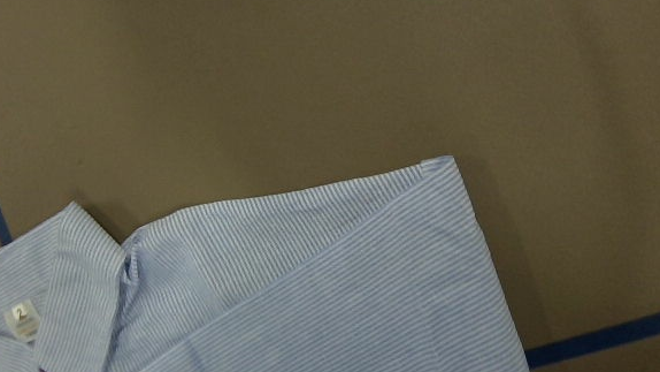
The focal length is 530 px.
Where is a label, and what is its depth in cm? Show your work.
Pixel: (22, 317)
Edge pixels: (14, 305), (34, 339)
Size in pixels = sqrt((34 - 14)**2 + (339 - 305)**2) = 39 px
True size ~ 2.5 cm
Depth = focal length * true size / size in pixels = 530 * 2.5 / 39 = 34.0 cm
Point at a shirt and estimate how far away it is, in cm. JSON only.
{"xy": [388, 317], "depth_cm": 27.6}
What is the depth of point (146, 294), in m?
0.318
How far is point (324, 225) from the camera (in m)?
0.285
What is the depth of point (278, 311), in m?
0.294
